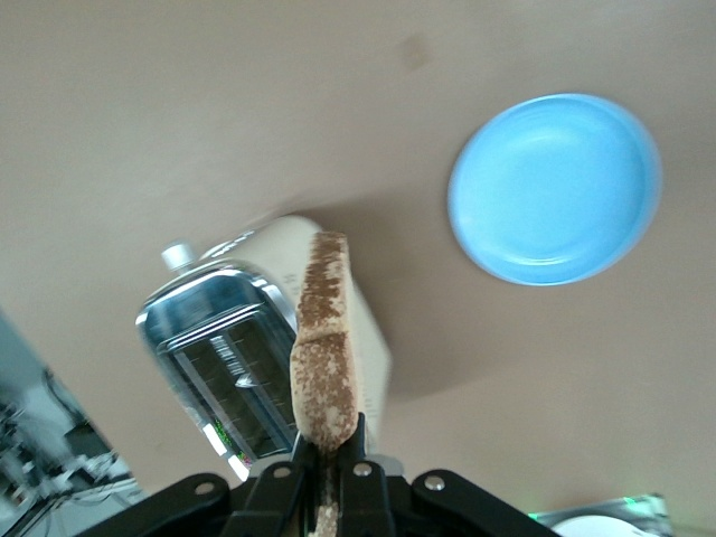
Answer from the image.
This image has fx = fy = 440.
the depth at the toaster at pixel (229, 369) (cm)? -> Roughly 39.2 cm.
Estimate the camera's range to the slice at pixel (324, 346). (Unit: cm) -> Estimated at 14.2 cm.
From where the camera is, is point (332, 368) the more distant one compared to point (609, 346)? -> Nope
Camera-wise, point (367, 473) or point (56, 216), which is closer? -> Should be point (367, 473).
